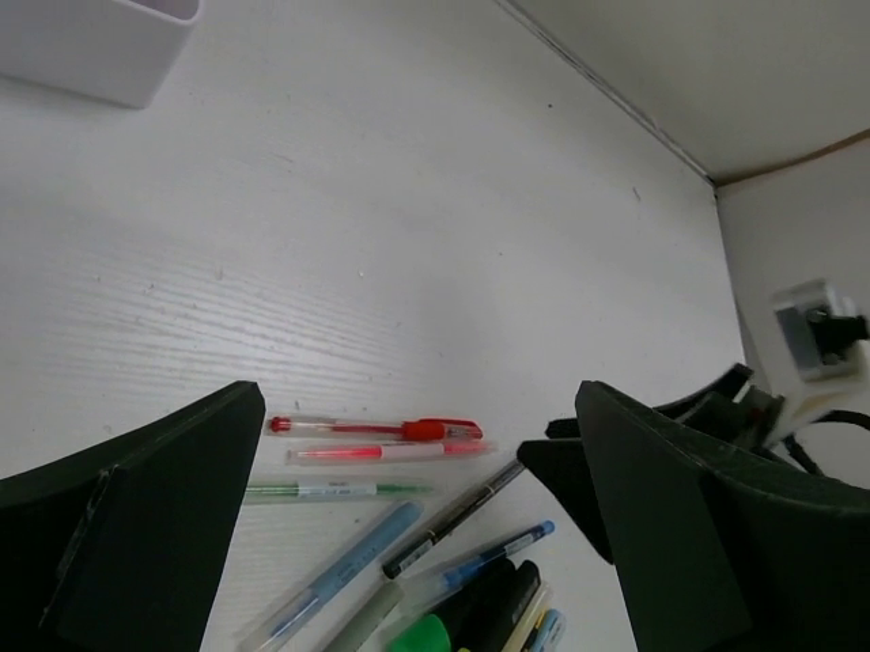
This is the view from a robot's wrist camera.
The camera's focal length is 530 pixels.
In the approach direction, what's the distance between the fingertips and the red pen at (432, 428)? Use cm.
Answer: ~8.5cm
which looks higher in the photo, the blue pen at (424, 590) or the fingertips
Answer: the fingertips
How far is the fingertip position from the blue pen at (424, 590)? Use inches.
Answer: ~8.3in
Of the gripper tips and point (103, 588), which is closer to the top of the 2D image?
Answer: the gripper tips
